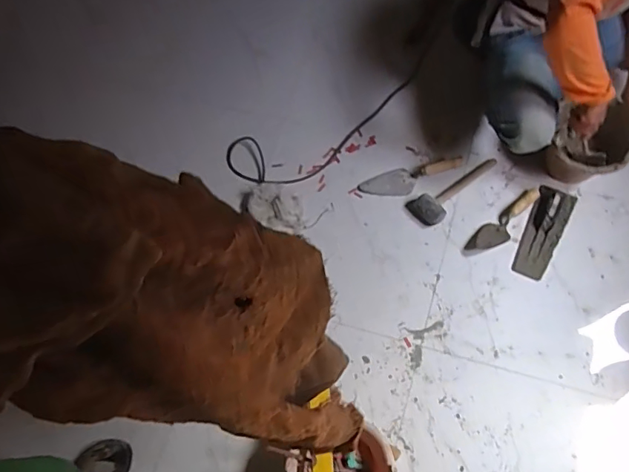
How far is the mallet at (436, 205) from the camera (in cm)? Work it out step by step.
Edge pixels: (406, 210), (496, 162)
Physical size: about 30.3 cm
Size in pixels = sqrt((496 - 406)^2 + (210 - 162)^2) = 102 px
Focal length: about 490 px
Depth = focal length * physical size / size in pixels = 490 * 30.3 / 102 = 145.6 cm
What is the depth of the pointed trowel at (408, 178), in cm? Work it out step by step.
Edge pixels: (356, 191), (462, 164)
Physical size: about 32.9 cm
Size in pixels = sqrt((462 - 356)^2 + (191 - 164)^2) = 109 px
Depth = focal length * physical size / size in pixels = 490 * 32.9 / 109 = 147.9 cm
